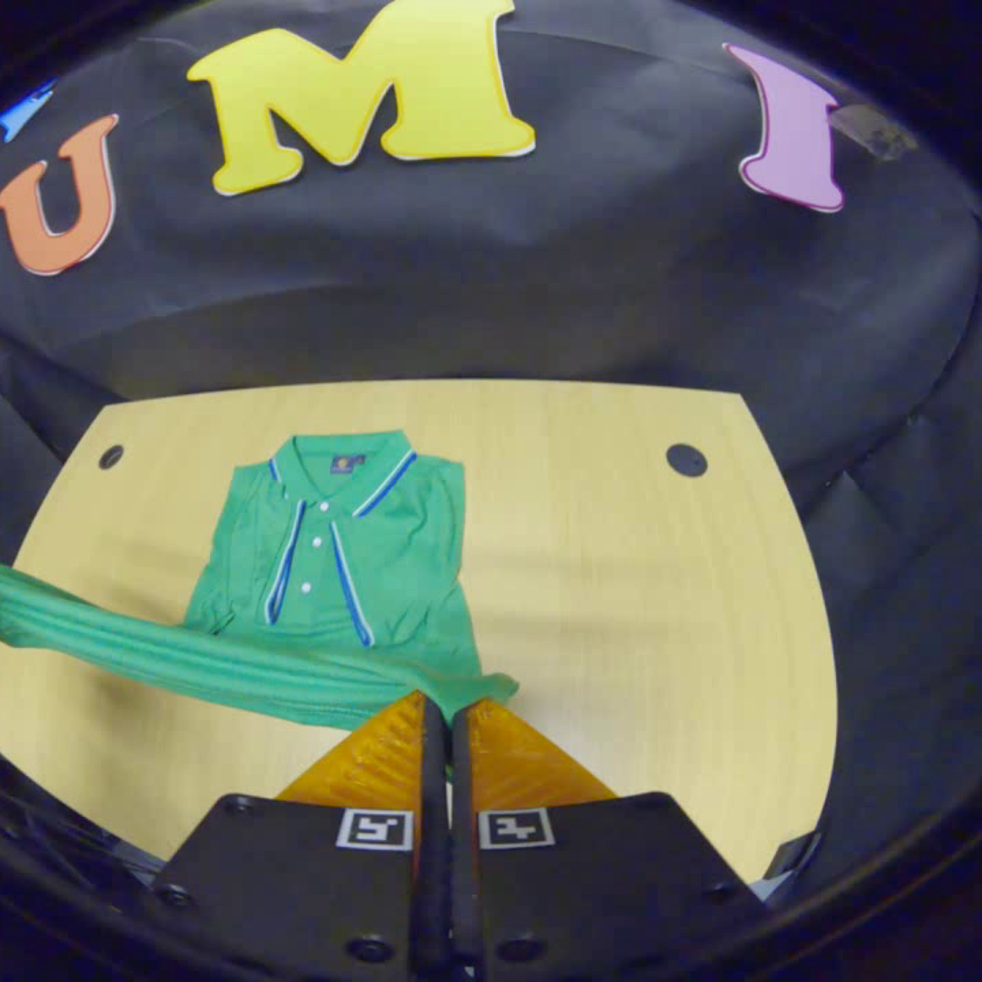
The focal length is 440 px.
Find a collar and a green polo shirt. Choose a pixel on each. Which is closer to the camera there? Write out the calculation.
Collar: at (388, 452), depth ≈ 51.7 cm
Green polo shirt: at (326, 615), depth ≈ 39.2 cm
Compare the depths: 39.2 < 51.7
Answer: green polo shirt
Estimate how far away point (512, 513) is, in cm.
45.8
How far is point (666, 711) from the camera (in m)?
0.309
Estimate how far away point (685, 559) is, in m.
0.403
